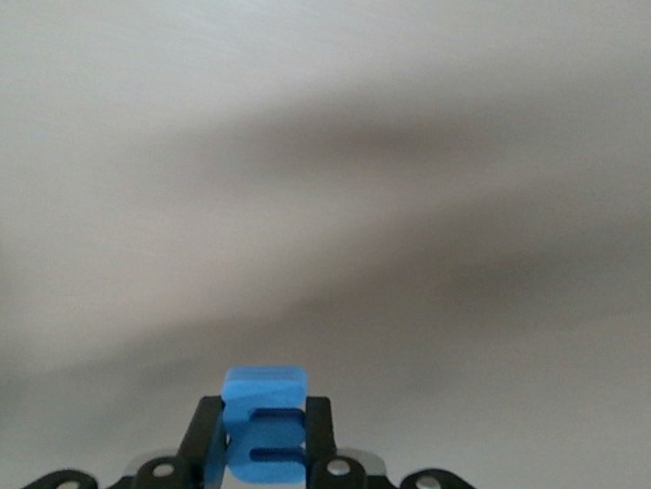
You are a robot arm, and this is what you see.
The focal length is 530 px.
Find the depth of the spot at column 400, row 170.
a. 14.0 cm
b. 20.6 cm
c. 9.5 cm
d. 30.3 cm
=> b.
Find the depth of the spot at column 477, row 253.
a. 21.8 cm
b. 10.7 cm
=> a.
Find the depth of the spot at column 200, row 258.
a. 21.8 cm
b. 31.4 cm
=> a.
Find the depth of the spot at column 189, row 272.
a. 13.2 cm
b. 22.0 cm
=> b.
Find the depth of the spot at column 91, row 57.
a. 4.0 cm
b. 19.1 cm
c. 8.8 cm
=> b.
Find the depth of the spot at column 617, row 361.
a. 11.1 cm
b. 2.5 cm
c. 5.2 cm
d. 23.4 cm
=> d.
